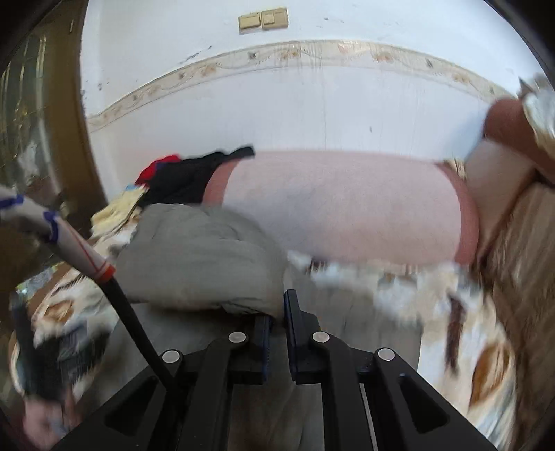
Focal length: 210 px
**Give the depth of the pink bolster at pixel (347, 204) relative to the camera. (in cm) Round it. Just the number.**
46

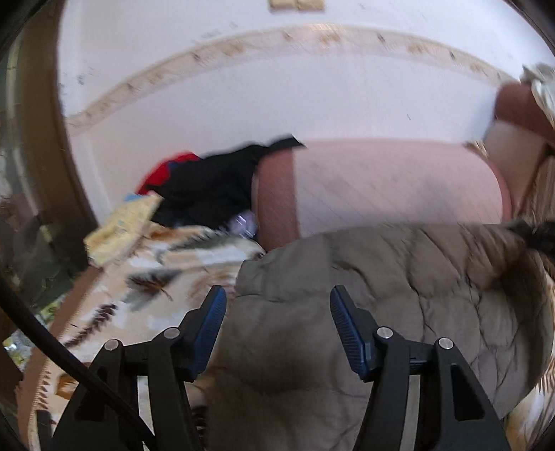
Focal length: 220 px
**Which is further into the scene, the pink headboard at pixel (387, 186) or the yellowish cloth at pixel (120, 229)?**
yellowish cloth

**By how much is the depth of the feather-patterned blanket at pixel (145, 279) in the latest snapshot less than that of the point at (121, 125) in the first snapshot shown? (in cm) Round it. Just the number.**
34

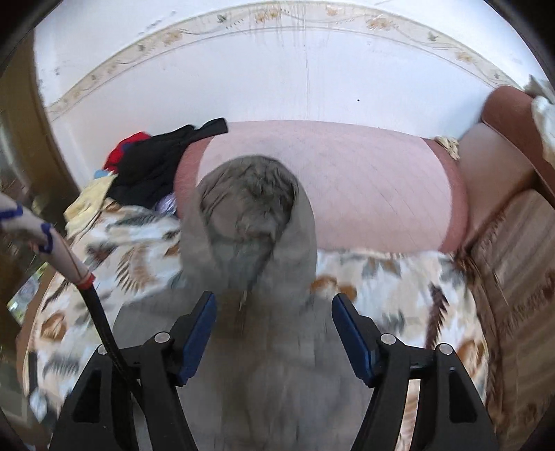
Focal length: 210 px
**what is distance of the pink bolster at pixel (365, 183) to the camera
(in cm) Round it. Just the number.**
42

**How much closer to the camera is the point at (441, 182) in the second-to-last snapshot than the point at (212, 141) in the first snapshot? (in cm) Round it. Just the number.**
32

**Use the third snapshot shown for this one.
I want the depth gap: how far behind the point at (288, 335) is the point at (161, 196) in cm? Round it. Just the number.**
25

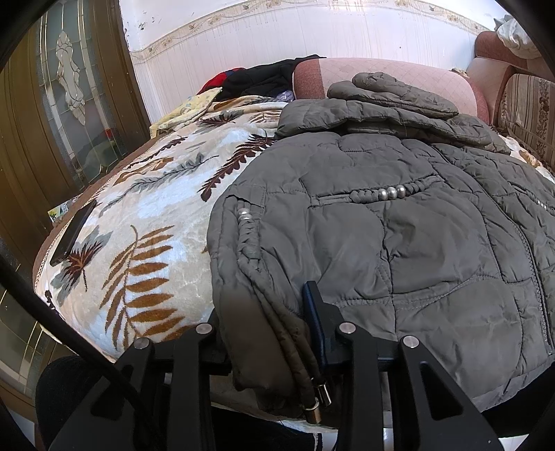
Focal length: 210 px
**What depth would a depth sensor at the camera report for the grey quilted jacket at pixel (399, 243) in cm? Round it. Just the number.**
12

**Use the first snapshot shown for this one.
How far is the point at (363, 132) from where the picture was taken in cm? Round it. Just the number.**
58

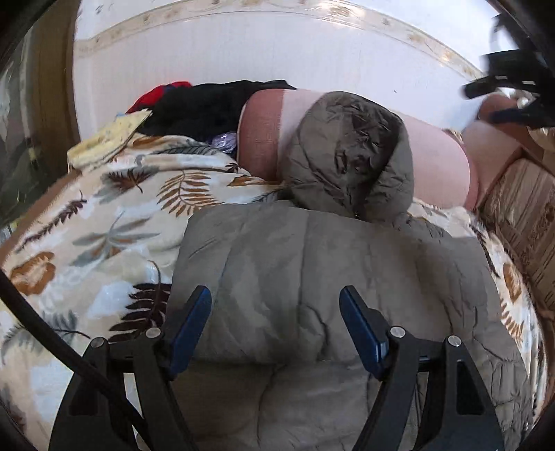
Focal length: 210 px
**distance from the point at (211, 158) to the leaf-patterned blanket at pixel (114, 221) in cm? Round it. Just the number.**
26

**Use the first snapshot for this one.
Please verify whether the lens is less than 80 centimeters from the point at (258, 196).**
Yes.

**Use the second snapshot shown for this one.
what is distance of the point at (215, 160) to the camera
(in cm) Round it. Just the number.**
62

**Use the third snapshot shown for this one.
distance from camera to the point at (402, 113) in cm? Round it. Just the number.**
48

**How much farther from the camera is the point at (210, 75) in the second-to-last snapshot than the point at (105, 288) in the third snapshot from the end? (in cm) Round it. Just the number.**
41

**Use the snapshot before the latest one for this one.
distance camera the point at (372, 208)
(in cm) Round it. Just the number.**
15

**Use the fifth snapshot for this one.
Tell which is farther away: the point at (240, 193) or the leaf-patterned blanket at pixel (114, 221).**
point at (240, 193)

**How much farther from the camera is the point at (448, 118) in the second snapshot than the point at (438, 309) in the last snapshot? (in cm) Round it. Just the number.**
36

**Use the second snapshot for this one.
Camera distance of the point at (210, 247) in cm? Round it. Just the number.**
48

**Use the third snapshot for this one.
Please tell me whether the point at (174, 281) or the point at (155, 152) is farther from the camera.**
point at (155, 152)

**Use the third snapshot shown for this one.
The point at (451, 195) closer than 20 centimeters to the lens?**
No.

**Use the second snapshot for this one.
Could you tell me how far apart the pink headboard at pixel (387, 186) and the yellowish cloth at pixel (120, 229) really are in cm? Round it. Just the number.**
74

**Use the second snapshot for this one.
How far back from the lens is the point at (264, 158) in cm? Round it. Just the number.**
57

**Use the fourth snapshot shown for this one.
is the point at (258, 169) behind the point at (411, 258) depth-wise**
Yes.

